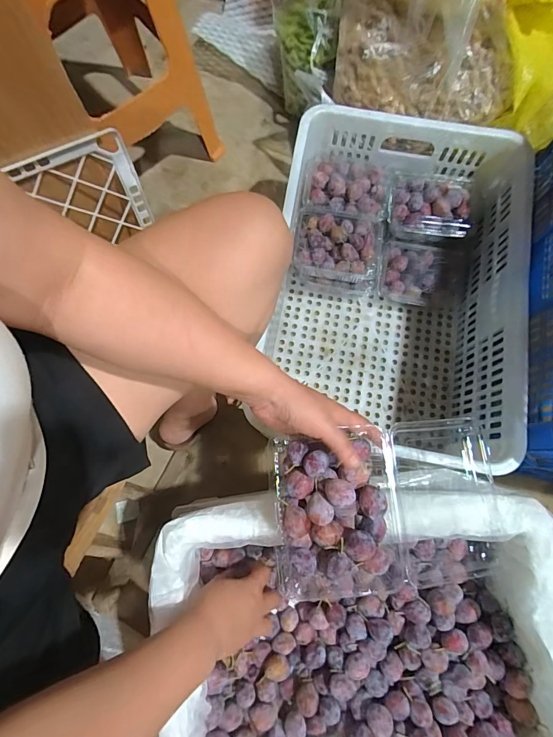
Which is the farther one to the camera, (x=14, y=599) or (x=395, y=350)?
(x=395, y=350)

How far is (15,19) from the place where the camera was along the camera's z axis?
1.377ft

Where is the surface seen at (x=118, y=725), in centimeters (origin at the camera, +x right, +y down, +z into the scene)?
(-12.1, 27.3, 28.7)

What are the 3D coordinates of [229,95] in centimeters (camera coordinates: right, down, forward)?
(-12.7, -73.5, 101.0)

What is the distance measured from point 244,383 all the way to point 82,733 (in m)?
0.285

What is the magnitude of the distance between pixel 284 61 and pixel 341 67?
0.630 ft

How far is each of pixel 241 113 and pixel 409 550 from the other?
3.567 feet

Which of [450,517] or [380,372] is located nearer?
[450,517]

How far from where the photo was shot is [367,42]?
29.11 inches

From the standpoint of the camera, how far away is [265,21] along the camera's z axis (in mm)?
1040

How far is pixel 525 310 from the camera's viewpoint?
61.5 centimetres

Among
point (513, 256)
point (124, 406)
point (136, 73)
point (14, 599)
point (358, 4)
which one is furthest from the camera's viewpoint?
point (136, 73)

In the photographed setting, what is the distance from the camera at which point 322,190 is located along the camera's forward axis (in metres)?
0.763

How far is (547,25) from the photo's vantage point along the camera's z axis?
683 mm

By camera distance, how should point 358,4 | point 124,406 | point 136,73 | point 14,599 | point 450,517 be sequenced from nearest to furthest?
point 14,599 → point 124,406 → point 450,517 → point 358,4 → point 136,73

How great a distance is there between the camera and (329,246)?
74.5 cm

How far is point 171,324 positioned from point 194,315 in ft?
0.081

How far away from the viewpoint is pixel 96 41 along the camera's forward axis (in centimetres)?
104.8

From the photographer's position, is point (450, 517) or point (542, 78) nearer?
point (450, 517)

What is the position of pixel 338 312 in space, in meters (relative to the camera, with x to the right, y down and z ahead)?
(0.138, -0.126, 0.841)

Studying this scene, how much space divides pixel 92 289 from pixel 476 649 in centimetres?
59.7

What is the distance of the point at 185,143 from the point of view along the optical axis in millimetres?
966

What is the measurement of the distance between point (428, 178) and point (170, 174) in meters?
0.617
